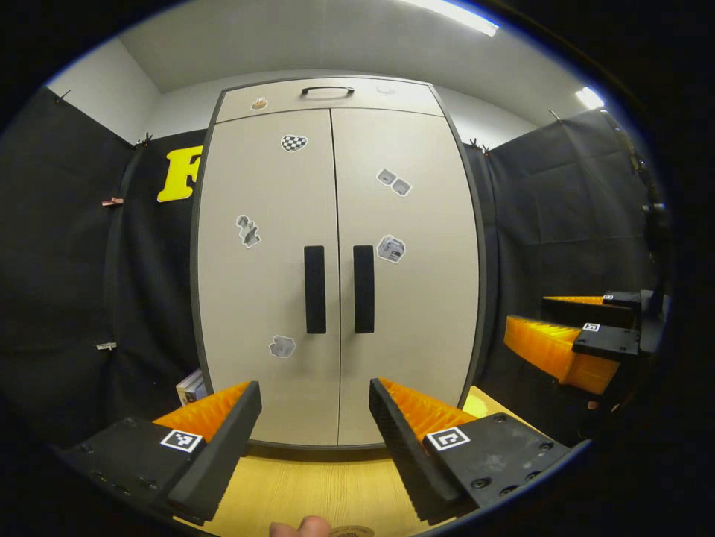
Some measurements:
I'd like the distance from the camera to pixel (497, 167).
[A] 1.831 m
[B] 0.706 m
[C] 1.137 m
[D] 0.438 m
C
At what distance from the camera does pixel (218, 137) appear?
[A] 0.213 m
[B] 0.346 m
B
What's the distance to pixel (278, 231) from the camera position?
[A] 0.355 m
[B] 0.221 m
A
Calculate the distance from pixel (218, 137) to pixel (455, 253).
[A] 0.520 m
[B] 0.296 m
A
